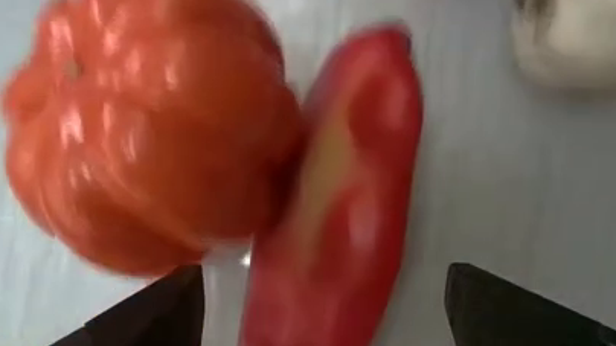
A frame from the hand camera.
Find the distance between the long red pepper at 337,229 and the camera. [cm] Around 12.4 cm
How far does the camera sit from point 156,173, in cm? Around 9.6 cm
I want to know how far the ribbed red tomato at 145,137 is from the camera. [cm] Around 9.5 cm
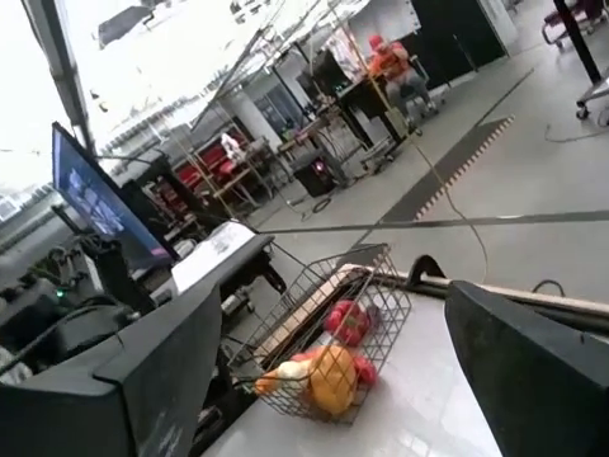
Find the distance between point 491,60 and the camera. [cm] Around 542.2 cm
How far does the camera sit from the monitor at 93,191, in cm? Around 117.2 cm
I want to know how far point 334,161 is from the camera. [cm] Around 551.6 cm
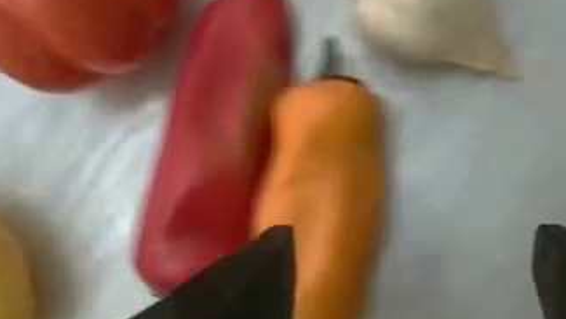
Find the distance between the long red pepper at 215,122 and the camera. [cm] Around 18.7 cm
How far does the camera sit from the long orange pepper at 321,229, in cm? Around 17.3 cm
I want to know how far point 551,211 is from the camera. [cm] Around 19.2 cm
